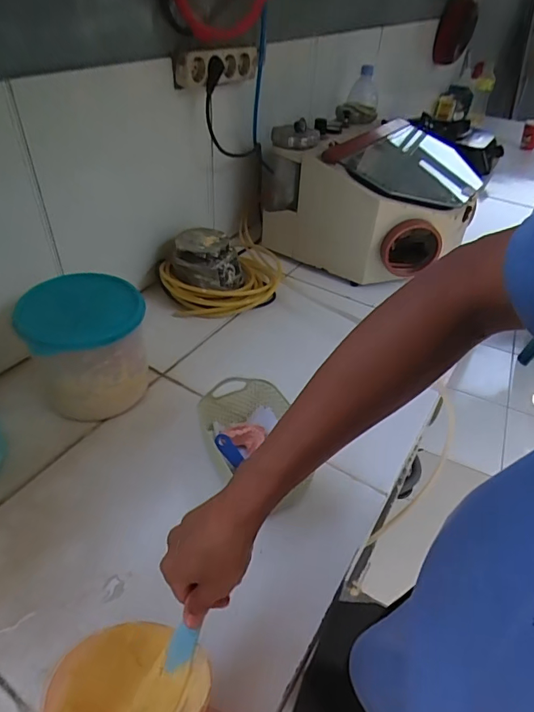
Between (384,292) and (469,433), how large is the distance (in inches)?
51.68

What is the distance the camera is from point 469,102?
2057mm

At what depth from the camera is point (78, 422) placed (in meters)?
0.655

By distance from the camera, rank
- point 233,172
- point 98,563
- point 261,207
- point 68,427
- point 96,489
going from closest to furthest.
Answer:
point 98,563
point 96,489
point 68,427
point 233,172
point 261,207

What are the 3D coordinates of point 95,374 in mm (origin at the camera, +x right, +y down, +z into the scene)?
(-231, 25, 605)

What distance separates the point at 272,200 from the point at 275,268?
14.9 cm

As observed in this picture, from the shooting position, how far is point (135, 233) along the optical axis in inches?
41.72

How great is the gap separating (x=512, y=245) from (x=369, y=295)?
0.667 metres

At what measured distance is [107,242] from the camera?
1065 millimetres

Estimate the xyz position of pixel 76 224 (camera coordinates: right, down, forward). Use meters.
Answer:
(-0.427, -0.295, 1.006)

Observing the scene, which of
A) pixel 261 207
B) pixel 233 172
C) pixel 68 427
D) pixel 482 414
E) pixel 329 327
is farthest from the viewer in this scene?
pixel 482 414

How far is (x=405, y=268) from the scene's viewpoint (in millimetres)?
929

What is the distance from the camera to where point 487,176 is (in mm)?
1539

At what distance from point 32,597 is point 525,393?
6.253ft

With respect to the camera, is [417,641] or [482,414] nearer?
[417,641]

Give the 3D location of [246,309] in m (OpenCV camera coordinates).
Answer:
(-0.040, -0.091, 0.876)

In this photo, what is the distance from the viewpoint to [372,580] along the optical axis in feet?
4.255

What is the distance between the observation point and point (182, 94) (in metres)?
0.777

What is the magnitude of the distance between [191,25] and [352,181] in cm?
36.2

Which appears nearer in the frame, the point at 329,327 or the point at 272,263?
the point at 329,327

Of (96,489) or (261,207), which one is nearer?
(96,489)

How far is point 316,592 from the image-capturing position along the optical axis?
50.0 cm

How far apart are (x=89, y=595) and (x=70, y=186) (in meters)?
0.788
